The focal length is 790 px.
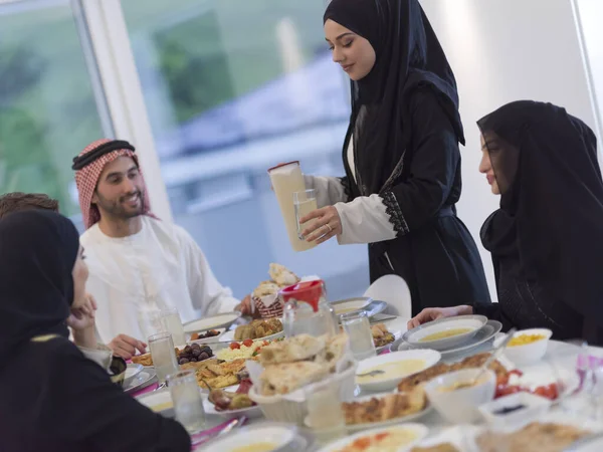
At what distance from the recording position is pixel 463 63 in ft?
16.2

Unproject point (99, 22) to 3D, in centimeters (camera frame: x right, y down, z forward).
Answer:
(-139, -140, 541)

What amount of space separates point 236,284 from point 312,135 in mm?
1280

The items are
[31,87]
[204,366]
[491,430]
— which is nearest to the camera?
[491,430]

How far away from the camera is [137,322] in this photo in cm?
398

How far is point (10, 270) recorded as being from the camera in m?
1.65

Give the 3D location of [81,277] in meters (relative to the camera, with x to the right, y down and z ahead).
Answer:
(-0.53, 0.12, 1.89)

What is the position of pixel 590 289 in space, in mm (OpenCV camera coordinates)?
(720, 159, 1962)

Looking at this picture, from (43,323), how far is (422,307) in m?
1.72

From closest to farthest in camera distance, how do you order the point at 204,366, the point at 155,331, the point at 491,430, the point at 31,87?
the point at 491,430 → the point at 204,366 → the point at 155,331 → the point at 31,87

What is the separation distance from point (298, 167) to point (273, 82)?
3078mm

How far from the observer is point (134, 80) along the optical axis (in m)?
5.48

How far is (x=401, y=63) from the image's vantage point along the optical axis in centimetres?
298

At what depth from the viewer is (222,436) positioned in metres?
1.67

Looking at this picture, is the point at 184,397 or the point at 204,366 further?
the point at 204,366

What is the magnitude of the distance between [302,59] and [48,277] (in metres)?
4.46

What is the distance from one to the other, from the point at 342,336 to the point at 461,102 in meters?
3.54

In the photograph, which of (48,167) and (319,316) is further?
(48,167)

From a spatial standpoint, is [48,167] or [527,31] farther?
[48,167]

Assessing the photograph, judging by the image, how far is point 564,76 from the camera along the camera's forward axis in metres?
4.28

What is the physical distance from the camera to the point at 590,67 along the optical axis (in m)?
4.16

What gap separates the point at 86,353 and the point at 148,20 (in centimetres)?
385

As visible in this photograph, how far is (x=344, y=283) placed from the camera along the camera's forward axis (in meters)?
6.11
